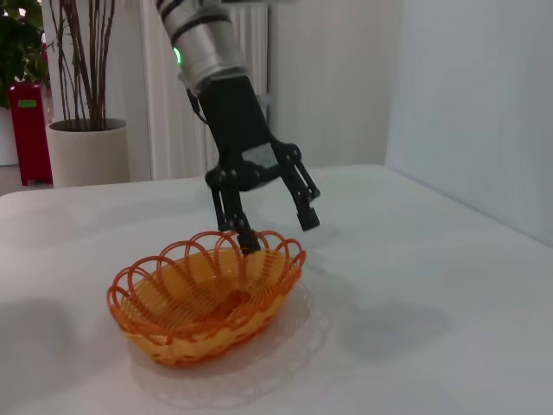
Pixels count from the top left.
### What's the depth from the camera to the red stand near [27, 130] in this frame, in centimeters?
274.0 centimeters.

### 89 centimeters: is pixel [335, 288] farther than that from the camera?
No.

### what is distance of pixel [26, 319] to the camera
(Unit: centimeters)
42.4 centimeters.

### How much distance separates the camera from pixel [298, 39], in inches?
68.7 inches.

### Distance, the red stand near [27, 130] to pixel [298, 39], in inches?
67.1 inches.

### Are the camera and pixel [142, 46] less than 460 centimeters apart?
Yes.

